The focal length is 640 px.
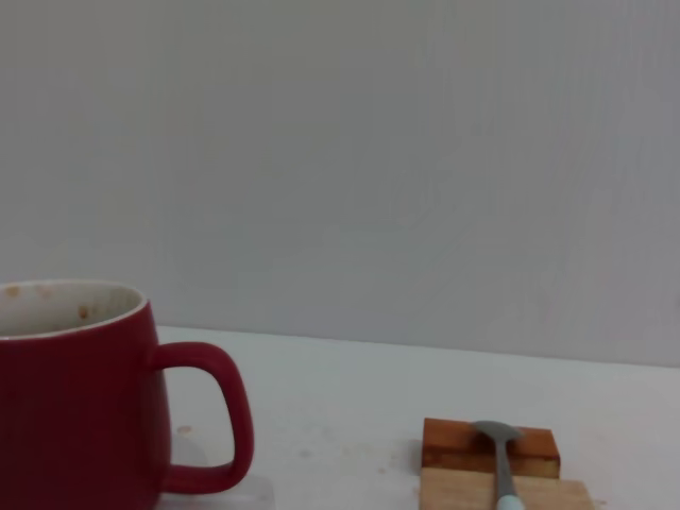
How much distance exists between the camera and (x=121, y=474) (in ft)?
0.757

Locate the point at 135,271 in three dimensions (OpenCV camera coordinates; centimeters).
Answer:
(-16.0, 1.1, 48.8)

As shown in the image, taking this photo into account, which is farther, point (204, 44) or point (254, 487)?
point (204, 44)

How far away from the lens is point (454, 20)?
15.94 inches

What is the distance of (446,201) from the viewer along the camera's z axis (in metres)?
0.438

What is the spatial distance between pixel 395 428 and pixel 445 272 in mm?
142

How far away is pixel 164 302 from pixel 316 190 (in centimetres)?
14.9

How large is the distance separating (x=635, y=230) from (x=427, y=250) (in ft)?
0.446

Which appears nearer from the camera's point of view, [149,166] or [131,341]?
[131,341]

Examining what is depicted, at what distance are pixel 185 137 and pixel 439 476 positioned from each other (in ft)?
1.001

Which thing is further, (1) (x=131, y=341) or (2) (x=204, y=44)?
(2) (x=204, y=44)

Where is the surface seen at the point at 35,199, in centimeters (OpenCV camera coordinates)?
(-23.1, -4.3, 48.2)

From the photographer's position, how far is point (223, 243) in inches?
18.53

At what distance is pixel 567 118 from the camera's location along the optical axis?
41.3cm

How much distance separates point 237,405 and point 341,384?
0.162 metres

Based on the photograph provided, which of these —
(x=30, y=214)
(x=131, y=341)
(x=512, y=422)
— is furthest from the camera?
(x=30, y=214)

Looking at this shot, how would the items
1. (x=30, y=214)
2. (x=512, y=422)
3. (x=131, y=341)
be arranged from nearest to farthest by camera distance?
(x=131, y=341) → (x=512, y=422) → (x=30, y=214)

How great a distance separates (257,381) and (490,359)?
16.4 cm

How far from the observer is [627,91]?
1.323 feet

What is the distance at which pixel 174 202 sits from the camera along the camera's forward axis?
0.467 m

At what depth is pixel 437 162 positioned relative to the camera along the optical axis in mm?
432

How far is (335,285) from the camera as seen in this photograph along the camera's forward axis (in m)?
0.467

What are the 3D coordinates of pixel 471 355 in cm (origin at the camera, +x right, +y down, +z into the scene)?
(8.8, 7.0, 45.9)
